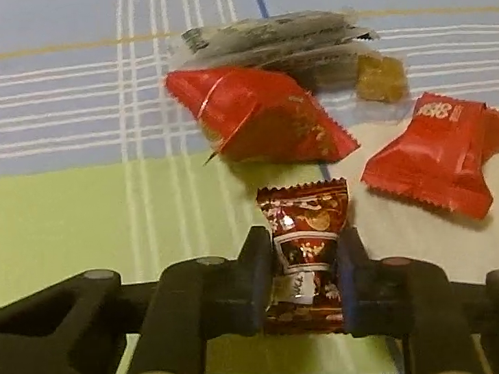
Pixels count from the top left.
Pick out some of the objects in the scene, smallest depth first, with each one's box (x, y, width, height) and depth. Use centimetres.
1. red wrapped candy: [166, 67, 192, 95]; 17.1 cm
2. clear plastic snack packet: [175, 28, 197, 45]; 20.5 cm
3. clear plastic snack packet: [180, 11, 189, 55]; 21.1 cm

